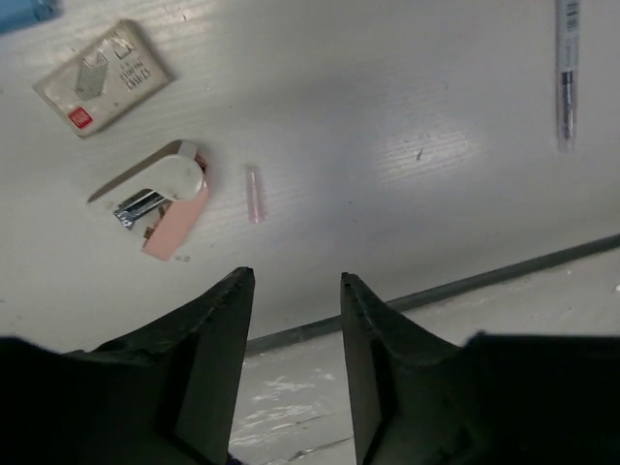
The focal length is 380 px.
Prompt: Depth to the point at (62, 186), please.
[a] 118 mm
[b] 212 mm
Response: [b] 212 mm

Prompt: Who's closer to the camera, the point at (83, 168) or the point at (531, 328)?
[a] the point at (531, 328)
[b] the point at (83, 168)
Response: [b] the point at (83, 168)

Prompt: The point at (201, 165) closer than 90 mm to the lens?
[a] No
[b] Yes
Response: [a] No

